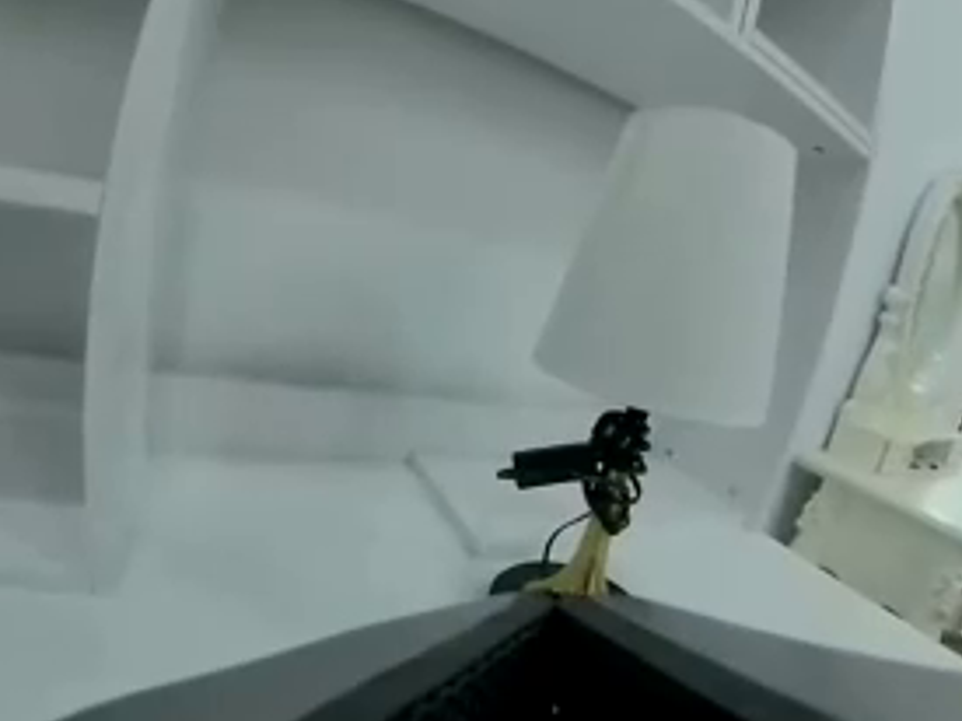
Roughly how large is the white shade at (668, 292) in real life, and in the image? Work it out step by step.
True size ~ 16.4 cm
Edge pixels: (646, 407), (705, 112)
Apparent size = sqrt((705 - 646)**2 + (407 - 112)**2) = 301 px
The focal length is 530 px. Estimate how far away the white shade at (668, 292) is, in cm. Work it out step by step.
Distance from the camera = focal length * true size / apparent size = 530 * 16.4 / 301 = 28.9 cm
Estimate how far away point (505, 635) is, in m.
0.09
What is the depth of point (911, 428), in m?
1.21
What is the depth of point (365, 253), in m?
0.55
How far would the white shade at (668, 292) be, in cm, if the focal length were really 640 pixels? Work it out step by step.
Distance from the camera = focal length * true size / apparent size = 640 * 16.4 / 301 = 34.9 cm
